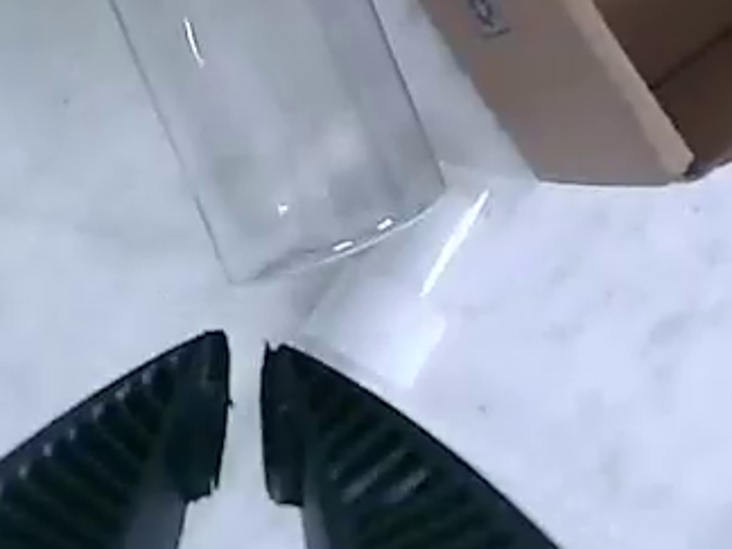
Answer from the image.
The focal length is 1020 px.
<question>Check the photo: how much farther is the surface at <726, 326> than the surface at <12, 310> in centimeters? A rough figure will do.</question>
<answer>about 5 cm</answer>
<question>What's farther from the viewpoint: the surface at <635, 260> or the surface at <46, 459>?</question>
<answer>the surface at <635, 260></answer>
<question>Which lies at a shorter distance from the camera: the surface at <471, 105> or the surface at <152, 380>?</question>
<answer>the surface at <152, 380></answer>
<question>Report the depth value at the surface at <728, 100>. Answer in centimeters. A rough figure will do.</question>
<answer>about 19 cm</answer>
